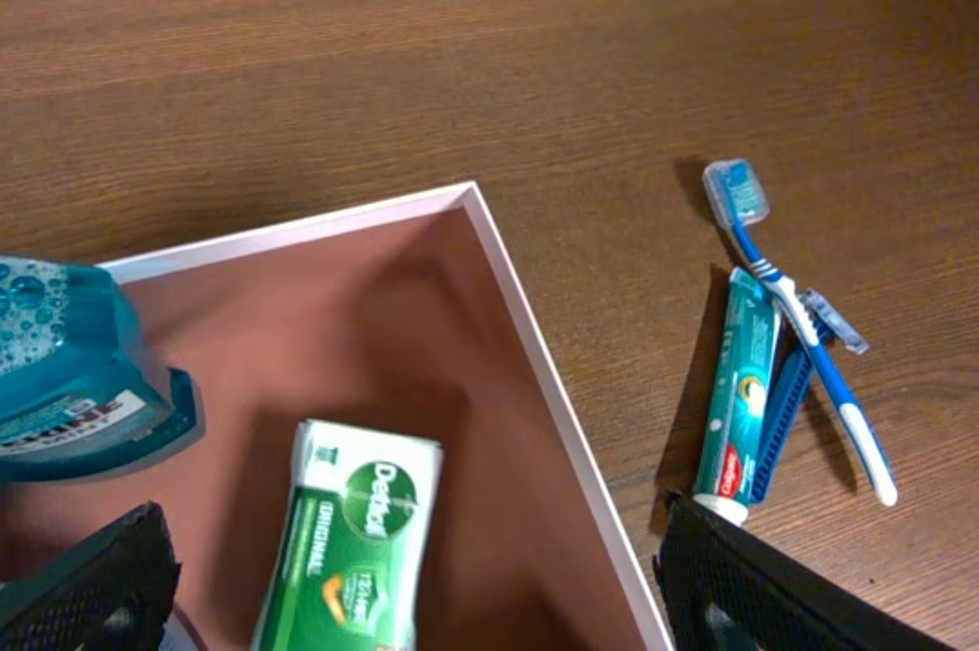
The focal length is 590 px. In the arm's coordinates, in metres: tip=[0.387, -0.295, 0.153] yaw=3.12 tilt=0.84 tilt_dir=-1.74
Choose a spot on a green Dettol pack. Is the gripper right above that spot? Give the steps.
Green Dettol pack: pixel (357, 540)
Going straight down, the gripper lands at: (361, 543)
Gap right in the image ≈ -0.002 m
Gap up in the image ≈ 0.001 m
Image right, in the arm's axes = (cos(yaw), sin(yaw)) = (cos(3.12), sin(3.12)) = (-1.000, 0.022)
Image up, in the arm's axes = (-sin(yaw), cos(yaw)) = (-0.022, -1.000)
Move = gap right × image right + gap up × image up = -0.002 × (-1.000, 0.022) + 0.001 × (-0.022, -1.000) = (0.002, -0.001) m
Goal = tip + move = (0.387, -0.295) + (0.002, -0.001) = (0.389, -0.296) m
Distance to move = √(0.002² + (-0.001)²) = 0.002 m
Lined up (within 0.02 m)? 0.002 < 0.02, so yes
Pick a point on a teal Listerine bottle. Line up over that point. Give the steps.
Teal Listerine bottle: pixel (2, 368)
Going straight down, the gripper lands at: (361, 543)
Gap right in the image ≈ -0.081 m
Gap up in the image ≈ 0.031 m
Image right, in the arm's axes = (cos(yaw), sin(yaw)) = (cos(3.12), sin(3.12)) = (-1.000, 0.022)
Image up, in the arm's axes = (-sin(yaw), cos(yaw)) = (-0.022, -1.000)
Move = gap right × image right + gap up × image up = -0.081 × (-1.000, 0.022) + 0.031 × (-0.022, -1.000) = (0.080, -0.033) m
Goal = tip + move = (0.387, -0.295) + (0.080, -0.033) = (0.467, -0.328) m
Distance to move = √(0.080² + (-0.033)²) = 0.087 m
Lined up before the move (within 0.02 m)? 0.087 ≥ 0.02, so no
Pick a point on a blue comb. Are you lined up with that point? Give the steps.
Blue comb: pixel (776, 433)
Going straight down, the gripper lands at: (361, 543)
Gap right in the image ≈ 0.198 m
Gap up in the image ≈ 0.051 m
Image right, in the arm's axes = (cos(yaw), sin(yaw)) = (cos(3.12), sin(3.12)) = (-1.000, 0.022)
Image up, in the arm's axes = (-sin(yaw), cos(yaw)) = (-0.022, -1.000)
Move = gap right × image right + gap up × image up = 0.198 × (-1.000, 0.022) + 0.051 × (-0.022, -1.000) = (-0.199, -0.047) m
Goal = tip + move = (0.387, -0.295) + (-0.199, -0.047) = (0.188, -0.342) m
Distance to move = √((-0.199)² + (-0.047)²) = 0.204 m
Lined up (within 0.02 m)? 0.204 ≥ 0.02, so no
